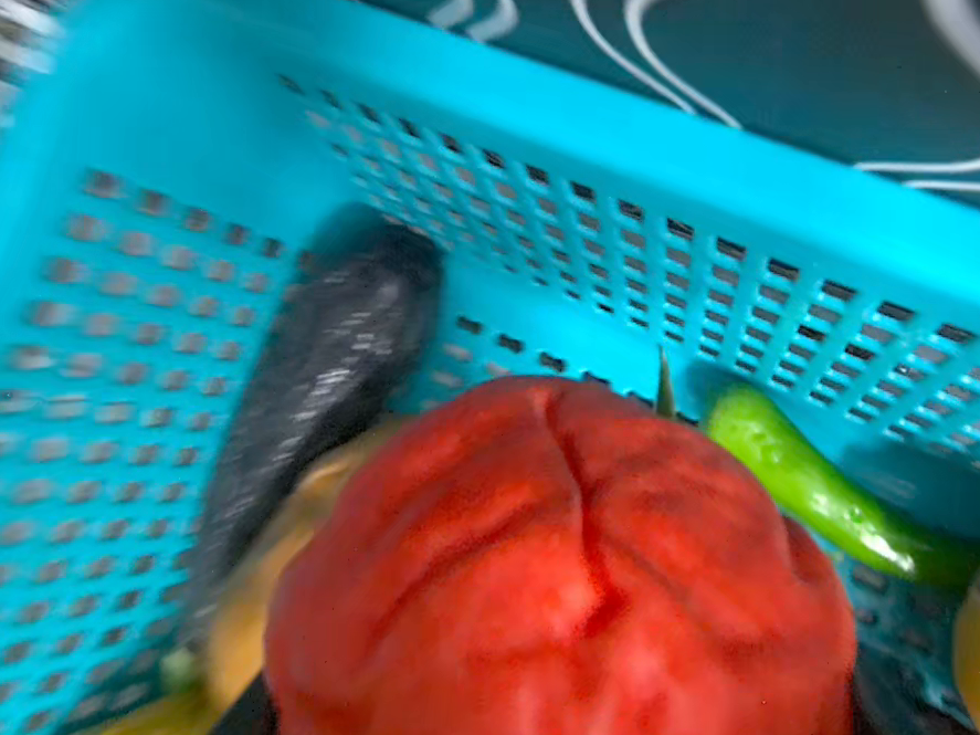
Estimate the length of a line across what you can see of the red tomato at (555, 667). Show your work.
Actual span ≈ 6.4 cm
Edge pixels: (264, 667), (853, 667)
Apparent span = 853 - 264 = 589 px
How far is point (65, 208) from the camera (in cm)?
17.1
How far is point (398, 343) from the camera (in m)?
0.21
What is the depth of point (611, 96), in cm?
13.3
